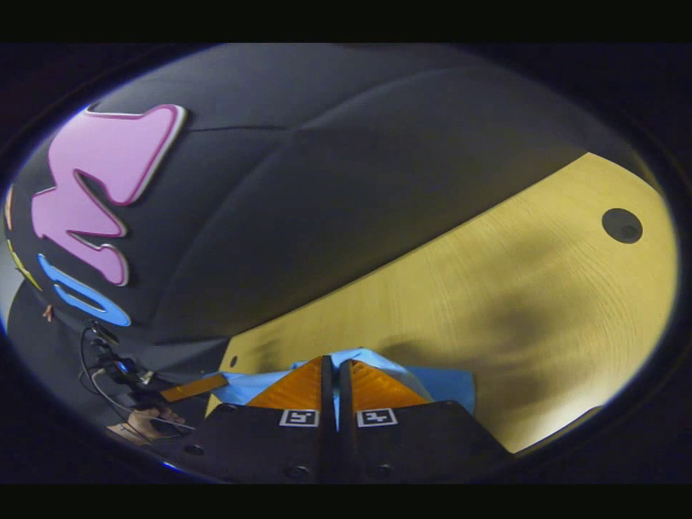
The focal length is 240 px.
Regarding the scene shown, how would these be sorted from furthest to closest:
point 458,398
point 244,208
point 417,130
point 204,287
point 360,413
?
point 204,287 → point 244,208 → point 417,130 → point 458,398 → point 360,413

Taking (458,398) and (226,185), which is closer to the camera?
(458,398)

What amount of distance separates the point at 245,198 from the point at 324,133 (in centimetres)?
11.9

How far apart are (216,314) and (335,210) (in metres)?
0.369

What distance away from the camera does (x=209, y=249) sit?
285 millimetres

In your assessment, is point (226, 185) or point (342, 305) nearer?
point (226, 185)

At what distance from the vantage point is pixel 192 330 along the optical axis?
46.9cm

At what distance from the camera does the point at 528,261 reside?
7.79 inches

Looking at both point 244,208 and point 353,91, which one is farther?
point 244,208

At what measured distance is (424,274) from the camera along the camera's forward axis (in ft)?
1.029

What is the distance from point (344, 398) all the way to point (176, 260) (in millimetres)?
337

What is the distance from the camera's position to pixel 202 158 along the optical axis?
0.580ft

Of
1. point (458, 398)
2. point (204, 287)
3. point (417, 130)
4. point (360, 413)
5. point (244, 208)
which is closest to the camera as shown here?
point (360, 413)

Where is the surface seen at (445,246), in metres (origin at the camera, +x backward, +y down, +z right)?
(-0.319, -0.023, 0.148)

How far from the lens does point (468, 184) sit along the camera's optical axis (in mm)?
255

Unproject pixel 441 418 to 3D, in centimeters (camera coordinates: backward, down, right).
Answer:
(-5.7, 6.3, 3.5)

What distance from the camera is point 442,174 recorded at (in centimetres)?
24.3

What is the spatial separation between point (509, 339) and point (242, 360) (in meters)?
0.637

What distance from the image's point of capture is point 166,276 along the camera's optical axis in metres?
0.306

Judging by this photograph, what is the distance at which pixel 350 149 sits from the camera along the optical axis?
209 mm

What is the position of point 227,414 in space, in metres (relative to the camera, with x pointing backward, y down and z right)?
(-0.057, 0.063, -0.042)

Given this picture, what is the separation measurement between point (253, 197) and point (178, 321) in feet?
1.382

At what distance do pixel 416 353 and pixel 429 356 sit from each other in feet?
0.066
